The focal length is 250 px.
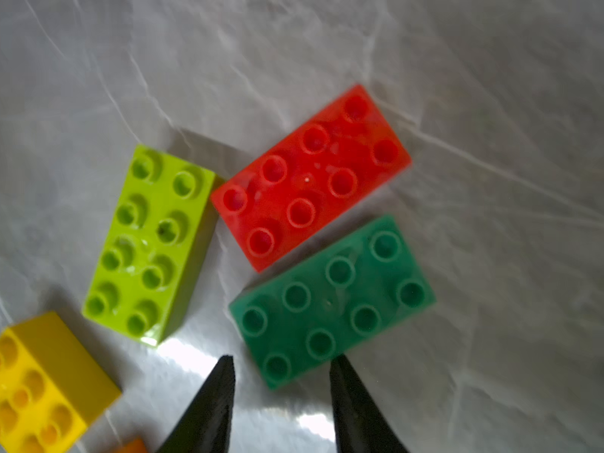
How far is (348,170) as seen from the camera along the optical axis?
0.087 meters

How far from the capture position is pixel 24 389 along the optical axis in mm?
89

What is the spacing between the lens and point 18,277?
10.5 cm

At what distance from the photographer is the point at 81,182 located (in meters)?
0.105

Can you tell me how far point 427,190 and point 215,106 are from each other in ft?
0.308

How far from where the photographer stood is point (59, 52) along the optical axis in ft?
0.346

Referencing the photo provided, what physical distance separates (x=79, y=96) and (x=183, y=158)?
0.186 feet

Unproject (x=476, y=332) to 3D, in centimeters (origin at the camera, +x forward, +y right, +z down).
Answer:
(10.8, 6.8, 3.9)

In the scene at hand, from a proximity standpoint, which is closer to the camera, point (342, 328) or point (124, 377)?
point (342, 328)

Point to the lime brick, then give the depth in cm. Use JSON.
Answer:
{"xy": [151, 243], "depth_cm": 8.7}

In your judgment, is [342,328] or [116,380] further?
[116,380]

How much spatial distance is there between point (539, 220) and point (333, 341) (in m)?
0.093

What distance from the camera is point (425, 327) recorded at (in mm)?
108

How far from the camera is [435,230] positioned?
108mm

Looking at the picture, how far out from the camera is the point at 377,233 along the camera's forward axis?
0.279 feet

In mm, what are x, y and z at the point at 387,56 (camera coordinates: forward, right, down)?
(107, 34, -64)

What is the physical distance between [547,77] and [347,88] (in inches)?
3.00
